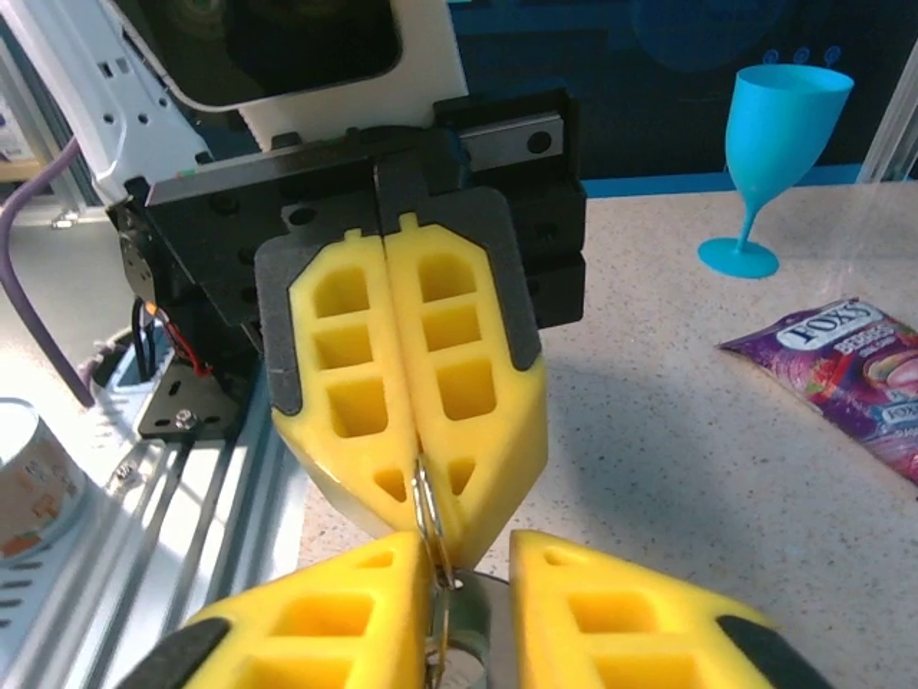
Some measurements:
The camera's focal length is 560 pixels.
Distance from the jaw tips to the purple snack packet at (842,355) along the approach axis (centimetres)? 28.4 cm
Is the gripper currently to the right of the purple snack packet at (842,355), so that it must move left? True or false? False
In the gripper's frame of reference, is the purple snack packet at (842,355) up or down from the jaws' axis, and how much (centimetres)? Down by 10.5 cm
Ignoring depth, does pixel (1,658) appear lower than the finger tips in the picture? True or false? True
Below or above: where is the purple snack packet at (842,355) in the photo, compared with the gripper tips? Above
